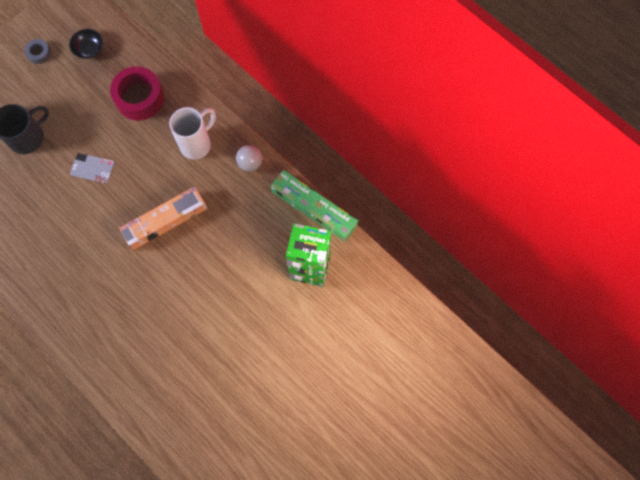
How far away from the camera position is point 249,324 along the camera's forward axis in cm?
151.3

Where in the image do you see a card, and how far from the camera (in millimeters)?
[91, 168], 1615 millimeters

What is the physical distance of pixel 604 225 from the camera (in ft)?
4.689

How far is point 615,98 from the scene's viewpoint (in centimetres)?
236.2

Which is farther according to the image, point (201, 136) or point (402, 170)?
point (402, 170)

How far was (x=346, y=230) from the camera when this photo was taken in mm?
1531

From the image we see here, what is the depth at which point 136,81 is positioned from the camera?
1.664m

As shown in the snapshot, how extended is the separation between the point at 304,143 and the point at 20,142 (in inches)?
37.80

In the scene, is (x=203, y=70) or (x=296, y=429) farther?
(x=203, y=70)

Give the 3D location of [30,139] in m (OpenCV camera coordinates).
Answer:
(-0.627, -0.218, 1.587)

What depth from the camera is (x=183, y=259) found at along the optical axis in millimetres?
1554

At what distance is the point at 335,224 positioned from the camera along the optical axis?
1535 millimetres

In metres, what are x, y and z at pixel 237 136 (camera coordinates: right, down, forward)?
(-0.184, -0.231, 1.637)

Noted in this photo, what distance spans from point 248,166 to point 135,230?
0.273m

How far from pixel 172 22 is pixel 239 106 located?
390mm

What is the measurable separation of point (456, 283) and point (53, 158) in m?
1.187

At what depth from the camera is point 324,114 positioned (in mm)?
2144

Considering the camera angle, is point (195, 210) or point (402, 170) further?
point (402, 170)
